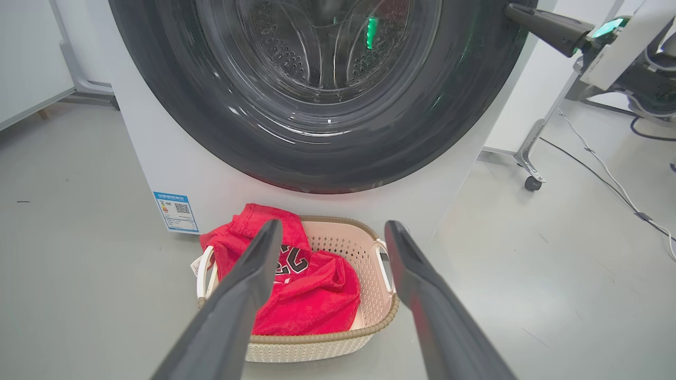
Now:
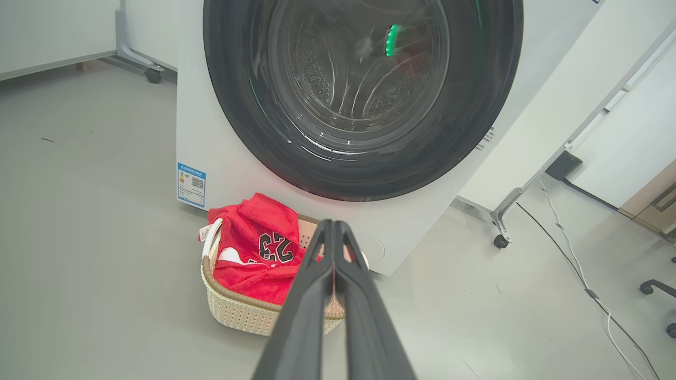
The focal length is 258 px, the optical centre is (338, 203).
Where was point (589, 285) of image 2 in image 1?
[637, 207]
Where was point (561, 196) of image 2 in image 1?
[580, 117]
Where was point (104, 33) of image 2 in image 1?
[55, 72]
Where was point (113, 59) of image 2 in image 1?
[75, 97]
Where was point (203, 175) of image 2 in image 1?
[184, 198]
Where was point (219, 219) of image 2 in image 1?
[210, 247]
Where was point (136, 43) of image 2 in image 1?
[93, 73]
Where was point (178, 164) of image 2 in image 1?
[155, 194]
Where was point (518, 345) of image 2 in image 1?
[580, 297]
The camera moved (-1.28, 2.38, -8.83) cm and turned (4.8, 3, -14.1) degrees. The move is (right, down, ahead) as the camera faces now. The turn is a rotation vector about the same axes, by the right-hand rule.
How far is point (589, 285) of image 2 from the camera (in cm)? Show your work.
Same point in image 1: (637, 207)
Lens distortion: too large to triangulate
Depth ≈ 125.1 cm
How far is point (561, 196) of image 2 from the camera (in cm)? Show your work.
Same point in image 1: (580, 117)
Lens distortion: too large to triangulate
Depth ≈ 249.2 cm
